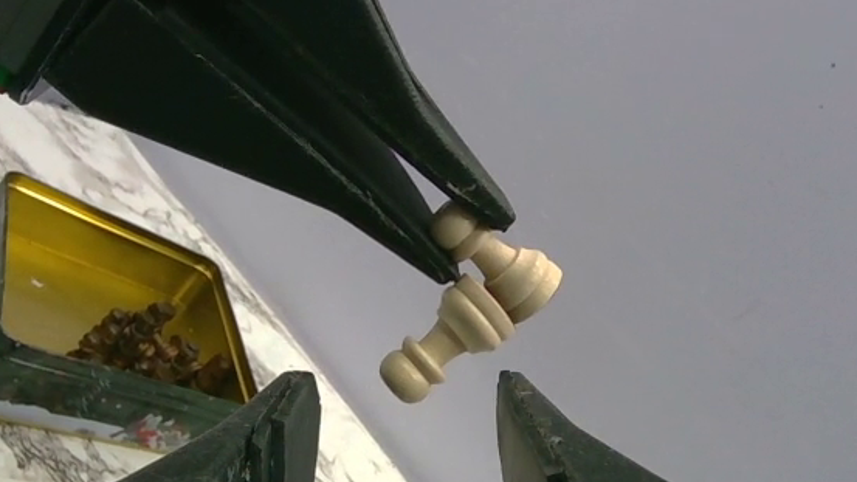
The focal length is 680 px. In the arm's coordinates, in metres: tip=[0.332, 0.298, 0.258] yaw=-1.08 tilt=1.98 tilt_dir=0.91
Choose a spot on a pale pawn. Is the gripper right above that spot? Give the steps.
Pale pawn: pixel (471, 326)
Spot straight below the gripper: (404, 384)
Offset right in the picture: about -0.003 m
Offset up in the picture: about -0.013 m (measured in the arm's xy plane; from this camera angle, the point appears above the landing spot)
Picture right, in the arm's axes = (cos(yaw), sin(yaw)) = (cos(-1.08), sin(-1.08)) = (0.471, -0.882)
Picture up, in the arm's axes = (-sin(yaw), cos(yaw)) = (0.882, 0.471)
Move = offset right * picture right + offset up * picture up = -0.003 * (0.471, -0.882) + (-0.013) * (0.882, 0.471) = (-0.013, -0.003) m
New position = tip + move = (0.332, 0.298) + (-0.013, -0.003) = (0.319, 0.295) m
Distance to move = sqrt((-0.013)^2 + (-0.003)^2) = 0.013 m
Lined up (within 0.02 m)? 0.013 < 0.02, so yes
